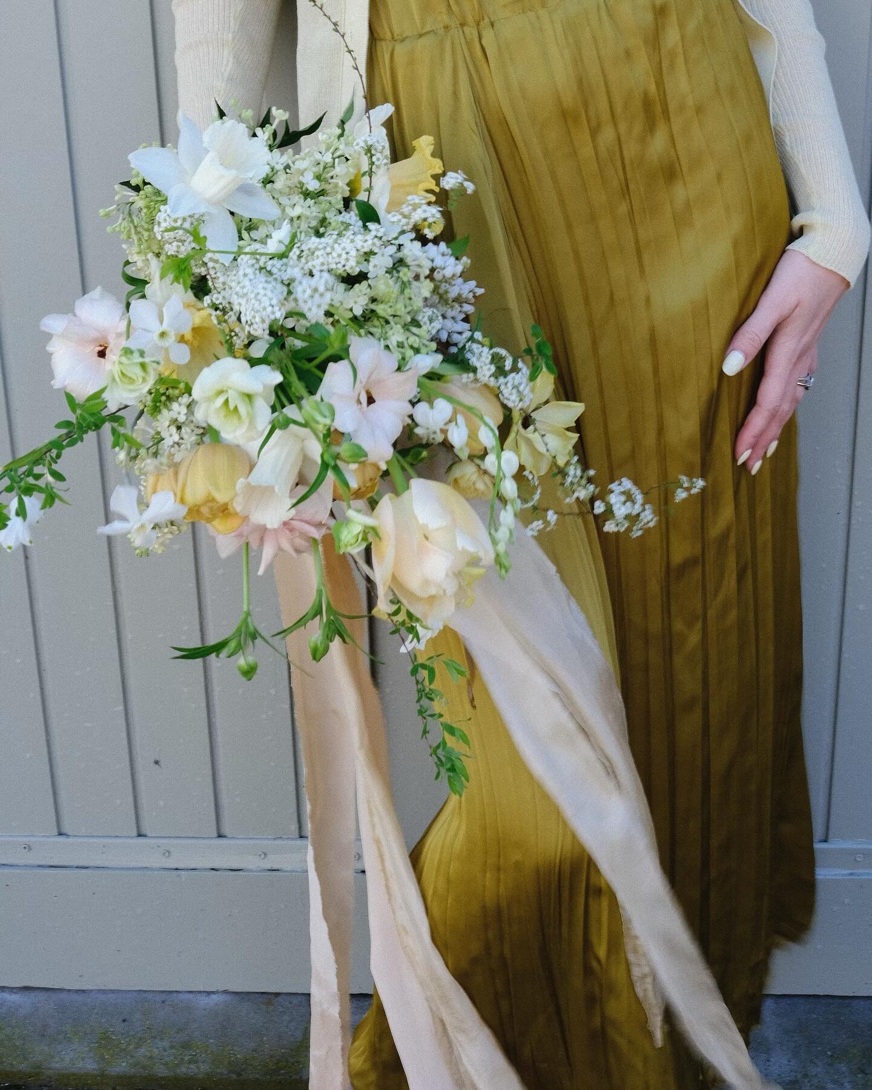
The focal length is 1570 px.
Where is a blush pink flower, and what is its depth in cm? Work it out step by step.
Position in the image: (370, 396)
Edges: (356, 337), (384, 461)
Size in the image = √((384 - 356)² + (461 - 337)²) = 127 px
Real size ≈ 8.5 cm
Distance = focal length × real size / size in the image = 1570 × 8.5 / 127 = 105.1 cm
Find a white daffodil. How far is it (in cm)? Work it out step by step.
Position in the image: (212, 178)
Edges: (145, 147), (274, 218)
Size in the image = √((274 - 145)² + (218 - 147)²) = 147 px
Real size ≈ 10.0 cm
Distance = focal length × real size / size in the image = 1570 × 10.0 / 147 = 106.8 cm
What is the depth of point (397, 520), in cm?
106.3
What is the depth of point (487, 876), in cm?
137.3
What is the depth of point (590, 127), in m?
1.348
